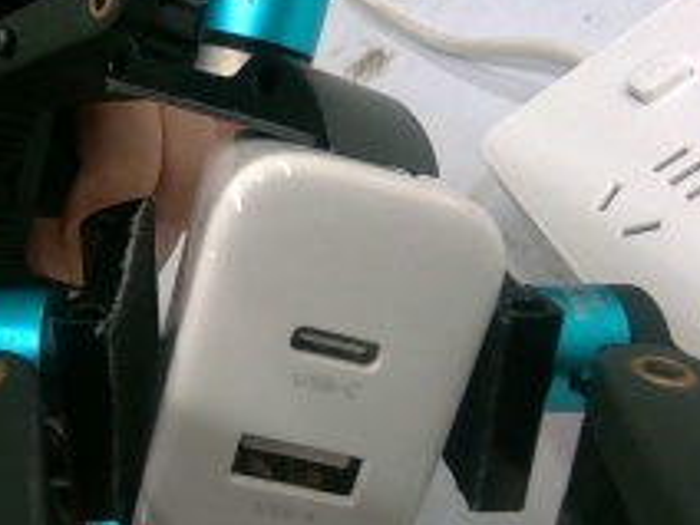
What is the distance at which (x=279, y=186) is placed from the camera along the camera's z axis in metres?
0.08

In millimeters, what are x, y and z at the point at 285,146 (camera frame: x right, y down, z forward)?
(-8, -14, 87)

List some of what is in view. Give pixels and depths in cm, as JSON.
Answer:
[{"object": "charger", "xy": [315, 397], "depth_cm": 8.0}]

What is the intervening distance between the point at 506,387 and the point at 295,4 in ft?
0.18

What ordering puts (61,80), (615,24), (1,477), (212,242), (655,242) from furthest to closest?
(615,24) → (655,242) → (61,80) → (212,242) → (1,477)

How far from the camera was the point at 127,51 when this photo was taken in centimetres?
9.6

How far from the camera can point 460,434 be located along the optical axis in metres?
0.10

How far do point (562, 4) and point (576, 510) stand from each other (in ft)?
0.85

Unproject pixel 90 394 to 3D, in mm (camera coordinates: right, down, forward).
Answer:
(-30, 15, 80)

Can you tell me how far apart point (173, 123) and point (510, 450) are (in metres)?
0.11

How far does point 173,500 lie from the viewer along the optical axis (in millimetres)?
80

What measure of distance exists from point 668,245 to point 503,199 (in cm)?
9.0

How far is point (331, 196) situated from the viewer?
0.268ft

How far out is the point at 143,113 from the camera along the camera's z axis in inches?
6.06

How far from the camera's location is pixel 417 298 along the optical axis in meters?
0.08

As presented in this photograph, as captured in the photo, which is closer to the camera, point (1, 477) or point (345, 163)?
point (1, 477)

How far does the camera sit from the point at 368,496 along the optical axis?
83 millimetres

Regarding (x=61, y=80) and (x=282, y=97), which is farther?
(x=61, y=80)
